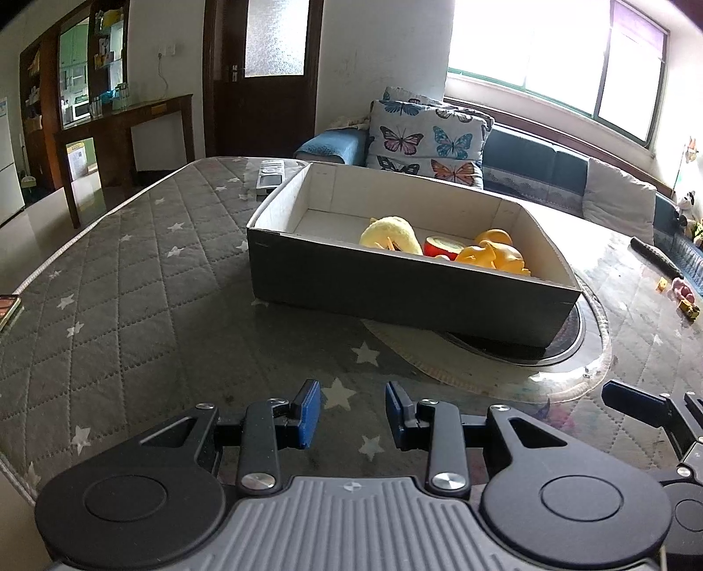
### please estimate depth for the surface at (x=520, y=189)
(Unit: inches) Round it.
about 65 in

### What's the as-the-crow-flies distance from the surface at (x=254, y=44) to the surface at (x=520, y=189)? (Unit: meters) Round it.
about 2.14 m

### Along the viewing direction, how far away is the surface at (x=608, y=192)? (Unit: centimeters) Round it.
about 143 cm

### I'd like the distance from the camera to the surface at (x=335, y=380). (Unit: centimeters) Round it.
about 22 cm

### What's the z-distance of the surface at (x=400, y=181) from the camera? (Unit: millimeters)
about 371 mm

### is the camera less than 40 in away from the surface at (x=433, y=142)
no

